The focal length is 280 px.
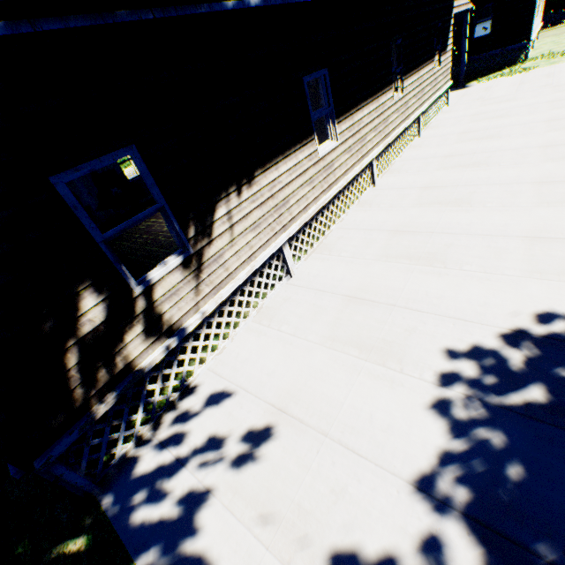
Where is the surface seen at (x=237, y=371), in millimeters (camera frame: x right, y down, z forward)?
(-762, 1516, 4828)

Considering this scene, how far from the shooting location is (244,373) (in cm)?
474

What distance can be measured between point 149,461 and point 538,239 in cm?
750

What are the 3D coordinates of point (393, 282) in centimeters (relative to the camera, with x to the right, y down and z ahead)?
(214, -1, 546)

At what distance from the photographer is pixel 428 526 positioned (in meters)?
2.66

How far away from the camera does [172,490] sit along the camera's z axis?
3.60 m

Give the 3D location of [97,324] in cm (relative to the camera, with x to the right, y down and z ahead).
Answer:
(-230, 52, 351)

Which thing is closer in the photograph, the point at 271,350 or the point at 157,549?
the point at 157,549

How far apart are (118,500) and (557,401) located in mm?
5452

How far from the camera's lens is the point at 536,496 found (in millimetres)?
2613

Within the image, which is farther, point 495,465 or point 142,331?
point 142,331

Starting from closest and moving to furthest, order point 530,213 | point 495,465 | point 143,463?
point 495,465 → point 143,463 → point 530,213

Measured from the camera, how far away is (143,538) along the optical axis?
10.7 feet

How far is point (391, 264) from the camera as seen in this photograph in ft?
19.4

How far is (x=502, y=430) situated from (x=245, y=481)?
2981 millimetres

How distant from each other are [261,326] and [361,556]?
11.7 ft

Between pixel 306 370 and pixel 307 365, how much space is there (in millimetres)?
83

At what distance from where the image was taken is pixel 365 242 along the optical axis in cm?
685

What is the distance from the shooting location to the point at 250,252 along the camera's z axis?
5355mm

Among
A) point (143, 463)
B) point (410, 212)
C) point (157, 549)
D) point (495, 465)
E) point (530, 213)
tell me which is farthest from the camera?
point (410, 212)

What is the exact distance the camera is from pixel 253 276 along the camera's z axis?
5680mm

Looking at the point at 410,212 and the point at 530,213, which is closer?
the point at 530,213

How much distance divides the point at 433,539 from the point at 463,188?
305 inches
